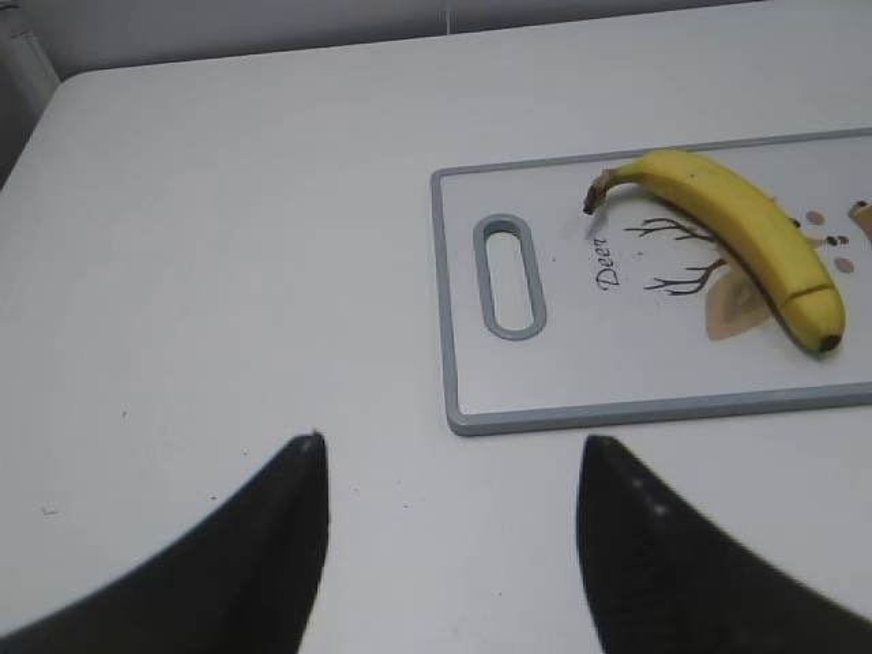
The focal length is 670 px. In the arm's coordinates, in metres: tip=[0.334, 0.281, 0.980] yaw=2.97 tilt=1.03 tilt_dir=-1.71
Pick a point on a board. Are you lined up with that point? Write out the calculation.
Board: at (626, 402)
Going straight down, the gripper lands: below the picture
Offset right in the picture: about 0.093 m
Offset up in the picture: about 0.145 m
Picture right, in the arm's axes = (cos(yaw), sin(yaw)) = (cos(2.97), sin(2.97)) = (-0.985, 0.171)
Picture up, in the arm's axes = (-sin(yaw), cos(yaw)) = (-0.171, -0.985)
Move = offset right * picture right + offset up * picture up = 0.093 * (-0.985, 0.171) + 0.145 * (-0.171, -0.985) = (-0.116, -0.127) m
New position = tip + move = (0.334, 0.281) + (-0.116, -0.127) = (0.218, 0.154) m
Distance to move = sqrt((-0.116)^2 + (-0.127)^2) = 0.172 m
Lined up (within 0.02 m)? 0.172 >= 0.02, so no
